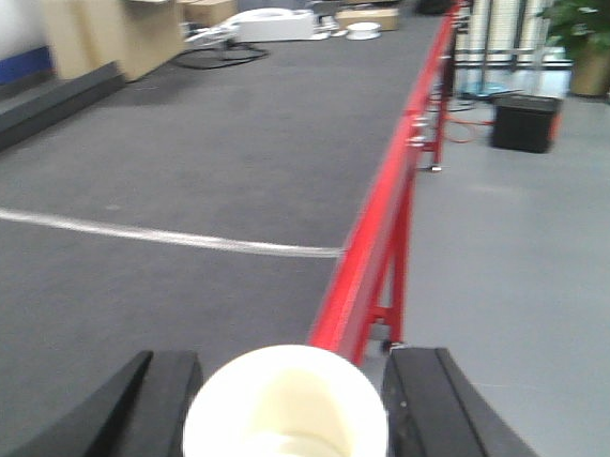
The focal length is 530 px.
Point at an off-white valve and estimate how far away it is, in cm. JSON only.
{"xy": [286, 415], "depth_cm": 14.3}
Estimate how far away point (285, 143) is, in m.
1.008
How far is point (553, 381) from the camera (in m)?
1.968
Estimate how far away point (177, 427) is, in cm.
9.2
